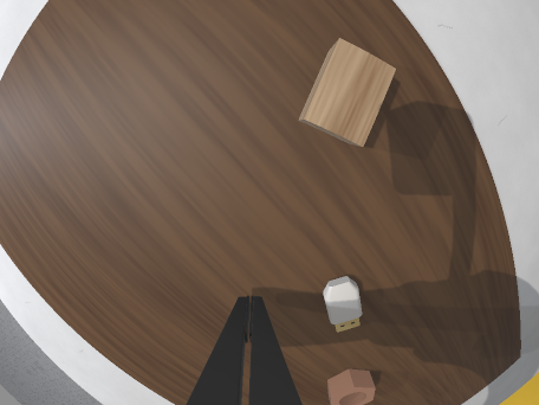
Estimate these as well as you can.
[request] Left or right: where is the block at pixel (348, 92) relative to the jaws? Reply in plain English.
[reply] To bring the tool in line with the block at pixel (348, 92), nudge it right.
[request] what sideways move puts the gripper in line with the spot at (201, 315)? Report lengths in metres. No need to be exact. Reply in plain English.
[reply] The left-right offset of the spot at (201, 315) with respect to the end effector is 0.03 metres left.
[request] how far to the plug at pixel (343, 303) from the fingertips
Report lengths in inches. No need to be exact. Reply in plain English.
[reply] The separation between the fingertips and the plug at pixel (343, 303) measures 2 inches.
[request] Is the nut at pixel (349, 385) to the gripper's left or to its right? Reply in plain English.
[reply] In this image, the nut at pixel (349, 385) sits on the gripper's right.
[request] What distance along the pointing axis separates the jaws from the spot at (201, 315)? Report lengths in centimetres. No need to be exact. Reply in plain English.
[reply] The forward offset of the spot at (201, 315) from the gripper's fingertips along the tool axis is 1 centimetre.
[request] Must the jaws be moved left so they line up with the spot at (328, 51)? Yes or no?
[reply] No.
